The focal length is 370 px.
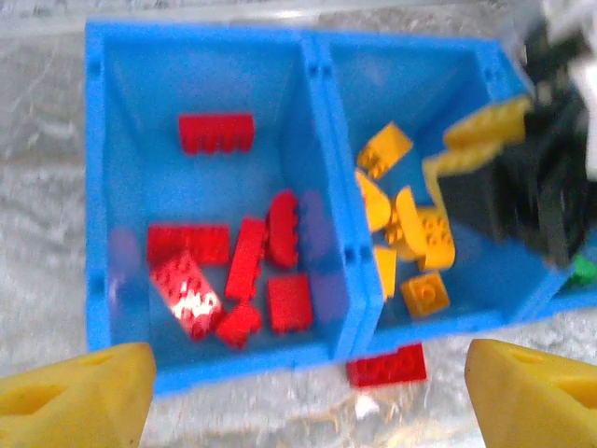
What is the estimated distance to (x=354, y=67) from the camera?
30.9 centimetres

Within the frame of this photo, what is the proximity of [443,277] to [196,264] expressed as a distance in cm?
23.4

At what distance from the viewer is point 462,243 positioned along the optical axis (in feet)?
1.117

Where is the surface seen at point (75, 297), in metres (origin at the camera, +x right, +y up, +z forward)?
(-0.179, -0.057, 0.284)

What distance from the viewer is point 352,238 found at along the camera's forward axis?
0.755 ft

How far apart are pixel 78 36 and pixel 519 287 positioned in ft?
1.483

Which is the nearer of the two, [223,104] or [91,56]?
[91,56]

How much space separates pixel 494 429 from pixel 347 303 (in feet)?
0.468

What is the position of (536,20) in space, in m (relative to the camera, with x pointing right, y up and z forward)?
(0.091, 0.079, 0.140)

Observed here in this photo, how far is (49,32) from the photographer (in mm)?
351

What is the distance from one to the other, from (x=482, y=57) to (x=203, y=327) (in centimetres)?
31.4

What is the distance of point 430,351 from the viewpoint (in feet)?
1.110

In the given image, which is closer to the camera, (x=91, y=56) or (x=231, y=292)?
(x=91, y=56)

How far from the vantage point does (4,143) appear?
305 mm

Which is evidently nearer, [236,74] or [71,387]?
[71,387]

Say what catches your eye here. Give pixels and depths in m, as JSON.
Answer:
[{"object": "blue bin", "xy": [326, 215], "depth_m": 0.244}]

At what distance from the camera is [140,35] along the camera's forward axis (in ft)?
0.779

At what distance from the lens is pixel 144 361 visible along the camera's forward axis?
0.088 meters
